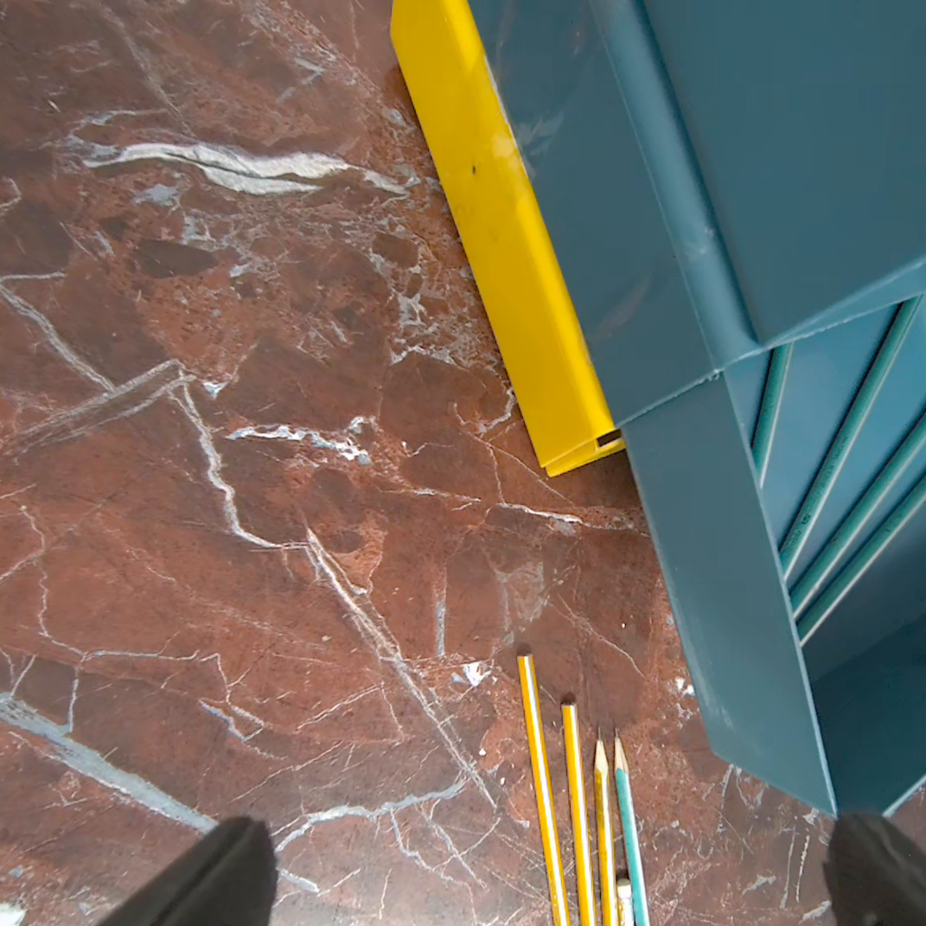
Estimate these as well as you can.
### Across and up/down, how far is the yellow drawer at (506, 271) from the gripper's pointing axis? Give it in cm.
1.7 cm left, then 6.5 cm up

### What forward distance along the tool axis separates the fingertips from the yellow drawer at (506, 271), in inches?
approx. 7.4 in

